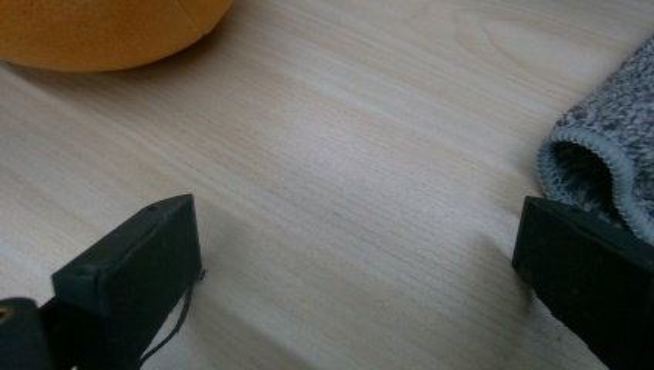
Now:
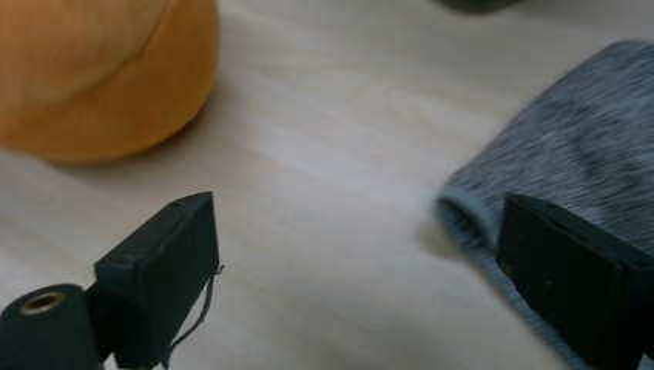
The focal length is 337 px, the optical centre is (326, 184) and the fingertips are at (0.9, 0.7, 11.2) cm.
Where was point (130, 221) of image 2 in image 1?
[124, 155]
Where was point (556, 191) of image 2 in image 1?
out of view
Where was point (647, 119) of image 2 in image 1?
out of view
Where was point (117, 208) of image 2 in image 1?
[110, 140]
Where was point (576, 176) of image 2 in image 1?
out of view
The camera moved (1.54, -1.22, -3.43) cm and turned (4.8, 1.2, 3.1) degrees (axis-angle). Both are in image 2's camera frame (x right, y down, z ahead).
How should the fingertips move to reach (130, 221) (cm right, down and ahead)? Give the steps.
Same point in image 1: (124, 155)
Lens distortion: small
Without the rotation = (124, 155) rotated by (-4.8, -1.2, -3.1) degrees = (114, 194)
Parallax in y = 194 - 221 = -27 px
Pixels from centre = 194 - 184 = 10 px
Depth = (focal length × move down - pixels from centre × move ahead) / parallax = (337 × (-1.22) - 10 × (-3.43)) / (-27) = (-411.14 - (-34.3)) / (-27) = -376.84 / (-27) = 14.0 cm
Right of the camera = (x - centre x) × depth / focal length = (130 - 326) × 14.0 / 337 = -8.1 cm
Down from the camera = (y - centre y) × depth / focal length = (221 - 184) × 14.0 / 337 = 1.5 cm
From the fingertips = (right, down, depth) - fingertips = (-8.1, 1.5, 14.0) - (0.9, 0.7, 11.2) = (-9.0, 0.8, 2.8) cm
Would the fingertips close on that exact spot? no
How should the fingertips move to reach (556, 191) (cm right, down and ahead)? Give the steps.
Same point in image 1: out of view, so can't triangulate
Estimated depth ≈ 13.5 cm
Right of the camera = (x - centre x) × depth / focal length = (556 - 326) × 13.5 / 337 = 9.2 cm
Down from the camera = (y - centre y) × depth / focal length = (191 - 184) × 13.5 / 337 = 0.3 cm
From the fingertips = (right, down, depth) - fingertips = (9.2, 0.3, 13.5) - (0.9, 0.7, 11.2) = (8.3, -0.4, 2.3) cm
Would the fingertips close on that exact spot? no
